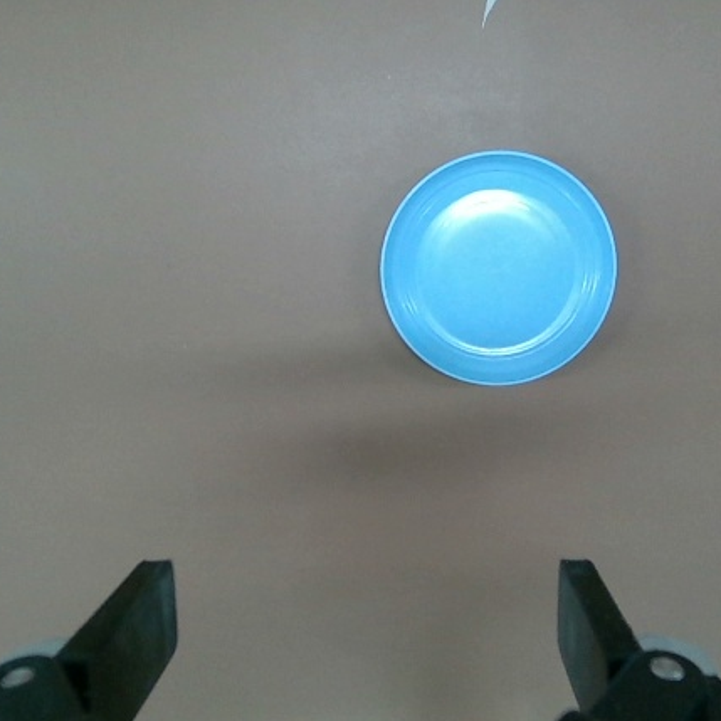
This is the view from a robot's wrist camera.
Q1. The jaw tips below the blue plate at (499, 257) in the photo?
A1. Yes

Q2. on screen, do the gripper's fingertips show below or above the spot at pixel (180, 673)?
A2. Above

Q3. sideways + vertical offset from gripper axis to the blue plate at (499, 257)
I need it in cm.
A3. Right by 8.7 cm and up by 8.7 cm

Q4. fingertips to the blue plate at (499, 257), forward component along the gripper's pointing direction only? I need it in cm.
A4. 40.6 cm

